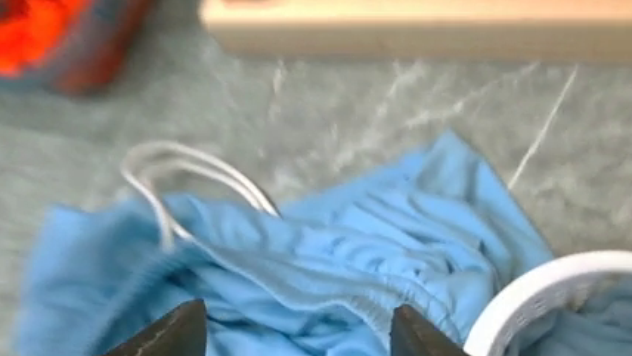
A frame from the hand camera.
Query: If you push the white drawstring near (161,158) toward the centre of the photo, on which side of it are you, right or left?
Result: left
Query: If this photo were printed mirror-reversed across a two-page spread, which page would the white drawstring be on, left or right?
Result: right
